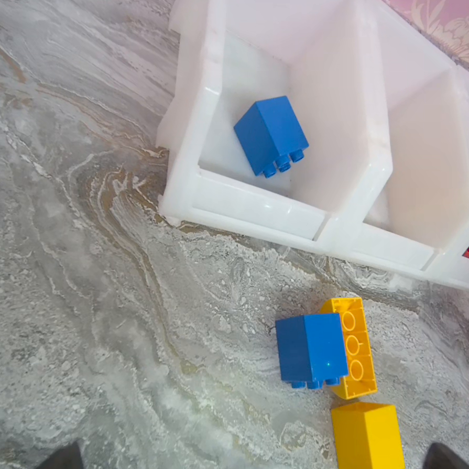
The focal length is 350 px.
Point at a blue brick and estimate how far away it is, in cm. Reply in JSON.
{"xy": [310, 336], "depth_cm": 22.0}
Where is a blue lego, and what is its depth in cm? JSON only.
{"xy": [268, 129], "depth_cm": 23.8}
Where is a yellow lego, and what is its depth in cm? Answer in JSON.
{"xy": [366, 426], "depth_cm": 22.8}
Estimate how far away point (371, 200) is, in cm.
23.1
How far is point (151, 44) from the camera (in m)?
0.245
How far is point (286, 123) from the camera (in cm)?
24.7
